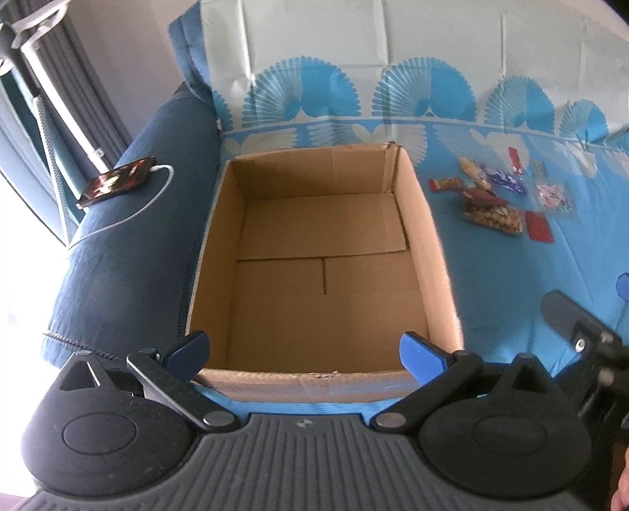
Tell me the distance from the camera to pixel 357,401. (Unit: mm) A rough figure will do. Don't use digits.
Three hundred thirty-four millimetres.
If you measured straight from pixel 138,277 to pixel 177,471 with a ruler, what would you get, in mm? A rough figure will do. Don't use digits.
Three hundred seventy-four millimetres.
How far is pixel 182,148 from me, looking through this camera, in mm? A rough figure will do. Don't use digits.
Four hundred ninety-eight millimetres.
